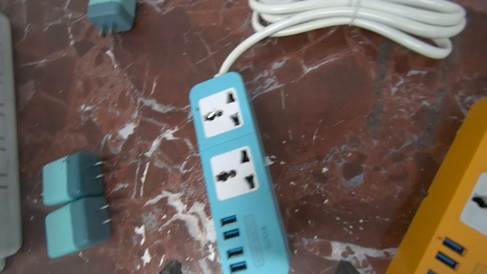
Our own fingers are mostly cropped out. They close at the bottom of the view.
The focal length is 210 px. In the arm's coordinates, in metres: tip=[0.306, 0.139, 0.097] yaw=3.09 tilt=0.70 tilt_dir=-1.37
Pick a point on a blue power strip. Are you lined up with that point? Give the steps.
Blue power strip: at (254, 250)
Spot straight below the gripper: (274, 244)
Gap right in the picture: about -0.014 m
Gap up in the picture: about -0.005 m
Picture right, in the arm's axes = (cos(yaw), sin(yaw)) = (cos(3.09), sin(3.09)) = (-0.999, 0.052)
Picture up, in the arm's axes = (-sin(yaw), cos(yaw)) = (-0.052, -0.999)
Move = gap right * picture right + gap up * picture up = -0.014 * (-0.999, 0.052) + (-0.005) * (-0.052, -0.999) = (0.014, 0.004) m
Goal = tip + move = (0.306, 0.139) + (0.014, 0.004) = (0.320, 0.143) m
Length of the move = sqrt(0.014^2 + 0.004^2) = 0.015 m
Lined up (within 0.02 m)? 0.015 < 0.02, so yes
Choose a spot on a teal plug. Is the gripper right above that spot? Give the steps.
Teal plug: at (112, 3)
Spot straight below the gripper: (274, 244)
Gap right in the picture: about -0.176 m
Gap up in the picture: about 0.224 m
Picture right, in the arm's axes = (cos(yaw), sin(yaw)) = (cos(3.09), sin(3.09)) = (-0.999, 0.052)
Picture up, in the arm's axes = (-sin(yaw), cos(yaw)) = (-0.052, -0.999)
Move = gap right * picture right + gap up * picture up = -0.176 * (-0.999, 0.052) + 0.224 * (-0.052, -0.999) = (0.164, -0.233) m
Goal = tip + move = (0.306, 0.139) + (0.164, -0.233) = (0.470, -0.094) m
Length of the move = sqrt(0.164^2 + (-0.233)^2) = 0.285 m
Lined up (within 0.02 m)? 0.285 >= 0.02, so no
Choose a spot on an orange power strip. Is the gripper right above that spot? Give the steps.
Orange power strip: at (472, 241)
Spot straight below the gripper: (274, 244)
Gap right in the picture: about 0.125 m
Gap up in the picture: about 0.007 m
Picture right, in the arm's axes = (cos(yaw), sin(yaw)) = (cos(3.09), sin(3.09)) = (-0.999, 0.052)
Picture up, in the arm's axes = (-sin(yaw), cos(yaw)) = (-0.052, -0.999)
Move = gap right * picture right + gap up * picture up = 0.125 * (-0.999, 0.052) + 0.007 * (-0.052, -0.999) = (-0.125, 0.000) m
Goal = tip + move = (0.306, 0.139) + (-0.125, 0.000) = (0.181, 0.139) m
Length of the move = sqrt((-0.125)^2 + 0.000^2) = 0.125 m
Lined up (within 0.02 m)? 0.125 >= 0.02, so no
